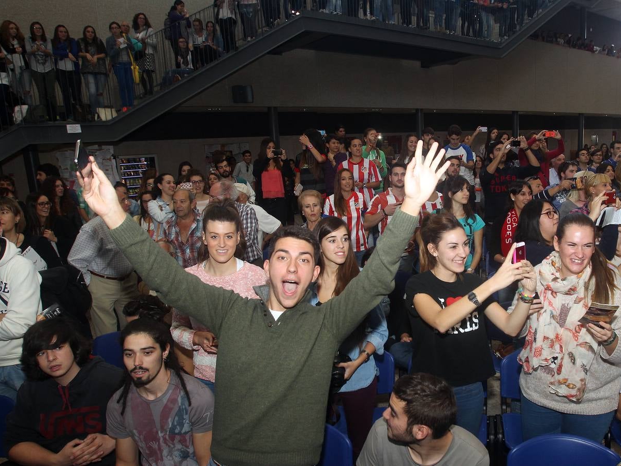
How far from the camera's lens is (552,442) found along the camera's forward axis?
205 cm

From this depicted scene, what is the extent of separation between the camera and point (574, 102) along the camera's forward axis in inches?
692

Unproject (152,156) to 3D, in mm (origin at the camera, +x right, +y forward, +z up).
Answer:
(-3466, 10053, 1679)

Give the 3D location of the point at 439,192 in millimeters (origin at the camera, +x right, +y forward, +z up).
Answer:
(1616, 5731, 509)

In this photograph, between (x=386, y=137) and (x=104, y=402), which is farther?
(x=386, y=137)

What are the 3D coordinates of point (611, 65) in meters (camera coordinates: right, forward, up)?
(12.56, 19.10, 6.98)

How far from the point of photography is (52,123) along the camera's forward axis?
7.02m

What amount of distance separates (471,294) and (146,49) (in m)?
7.92

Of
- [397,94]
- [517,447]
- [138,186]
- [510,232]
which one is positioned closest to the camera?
[517,447]

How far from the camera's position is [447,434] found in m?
1.94

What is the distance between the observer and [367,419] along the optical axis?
266 centimetres

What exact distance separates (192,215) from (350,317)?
9.26 ft

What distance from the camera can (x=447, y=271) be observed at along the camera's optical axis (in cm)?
246

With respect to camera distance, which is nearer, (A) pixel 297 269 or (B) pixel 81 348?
(A) pixel 297 269

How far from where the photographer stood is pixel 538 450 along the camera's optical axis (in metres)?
2.06

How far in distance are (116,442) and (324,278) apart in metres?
1.42

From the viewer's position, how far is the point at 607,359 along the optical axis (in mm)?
2168

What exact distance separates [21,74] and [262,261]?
5252 mm

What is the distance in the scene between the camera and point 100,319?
4186 millimetres

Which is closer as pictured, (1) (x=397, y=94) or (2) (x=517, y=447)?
(2) (x=517, y=447)

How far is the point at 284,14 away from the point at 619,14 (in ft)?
65.6

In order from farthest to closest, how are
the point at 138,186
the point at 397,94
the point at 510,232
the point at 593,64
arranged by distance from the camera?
1. the point at 593,64
2. the point at 397,94
3. the point at 138,186
4. the point at 510,232

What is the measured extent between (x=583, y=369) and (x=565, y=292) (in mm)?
376
